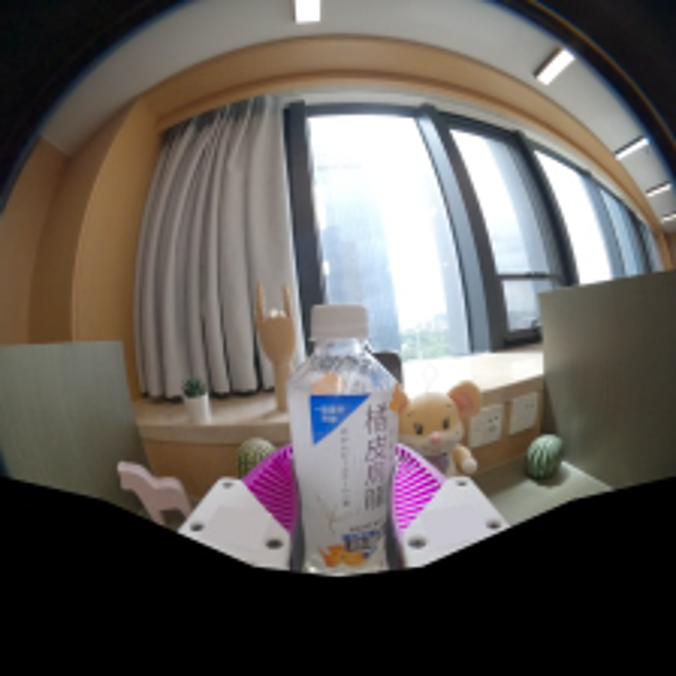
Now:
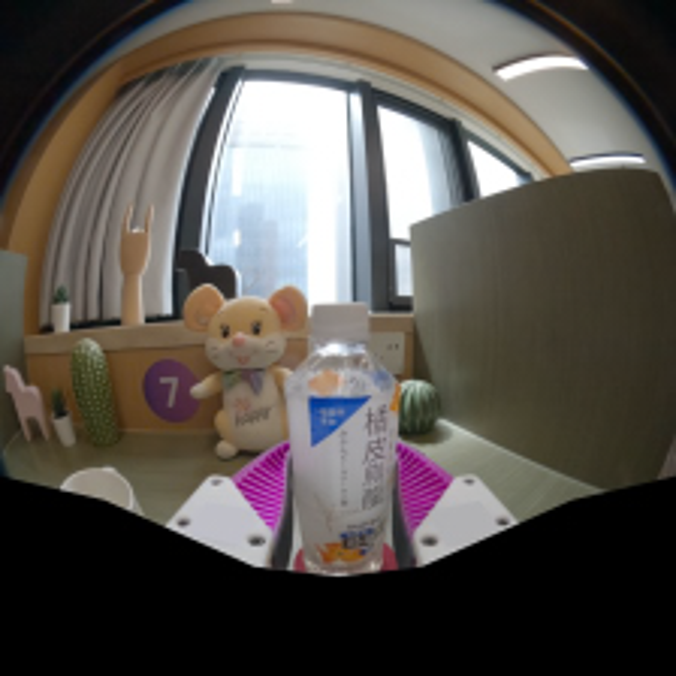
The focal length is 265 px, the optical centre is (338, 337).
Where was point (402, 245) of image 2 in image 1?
[508, 280]
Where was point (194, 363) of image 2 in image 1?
hidden
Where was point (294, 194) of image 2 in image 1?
[400, 239]
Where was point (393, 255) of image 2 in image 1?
[502, 291]
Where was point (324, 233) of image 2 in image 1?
[436, 276]
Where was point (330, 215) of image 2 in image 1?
[438, 256]
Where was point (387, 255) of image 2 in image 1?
[497, 292]
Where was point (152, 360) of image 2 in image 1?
hidden
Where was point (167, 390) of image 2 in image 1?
hidden
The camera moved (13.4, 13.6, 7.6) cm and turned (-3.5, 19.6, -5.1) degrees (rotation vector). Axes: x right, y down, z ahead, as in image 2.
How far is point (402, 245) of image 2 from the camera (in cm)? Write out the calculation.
Same point in image 1: (508, 280)
Lens distortion: too large to triangulate
Depth by eye ≈ 116.0 cm
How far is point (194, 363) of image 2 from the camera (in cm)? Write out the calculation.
Same point in image 1: hidden, so can't triangulate
Depth by eye ≈ 40.8 cm
